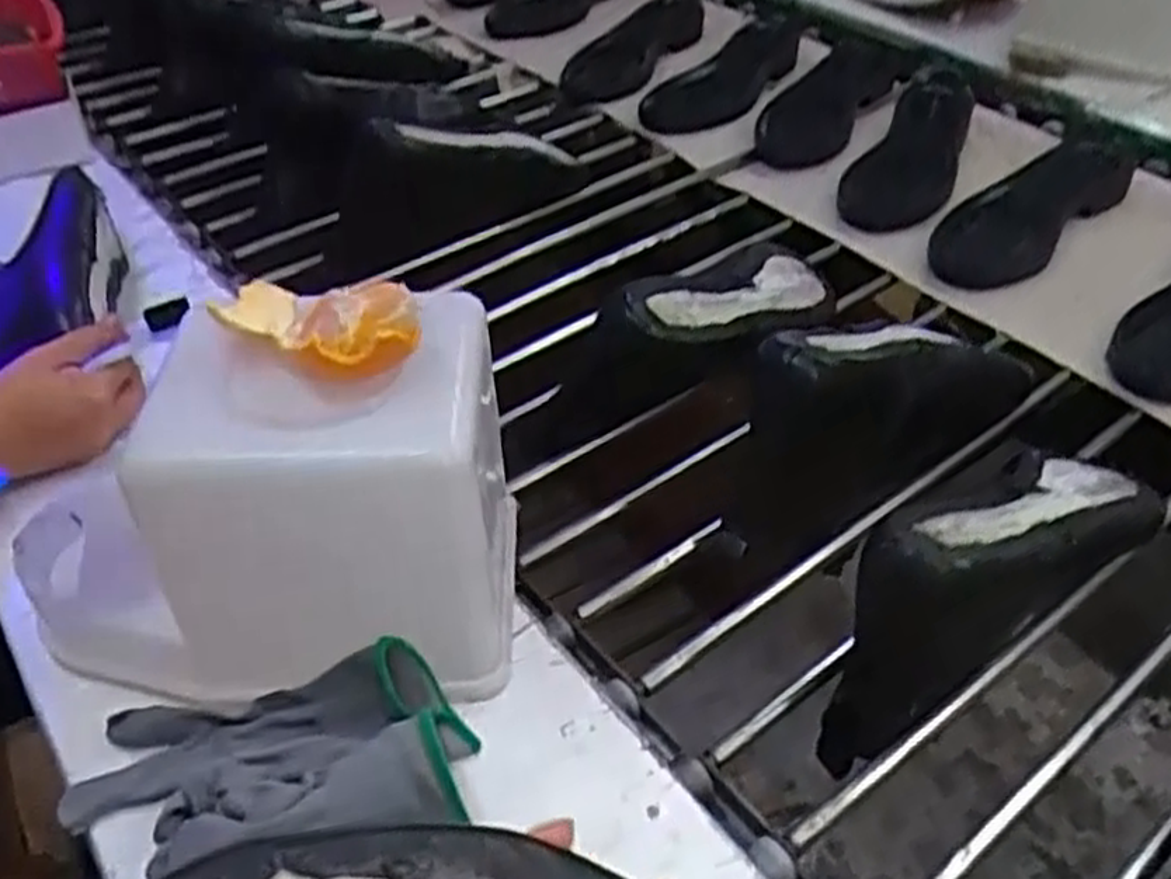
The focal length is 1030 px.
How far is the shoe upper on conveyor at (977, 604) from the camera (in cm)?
57.5
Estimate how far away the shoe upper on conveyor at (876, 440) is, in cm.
66.7
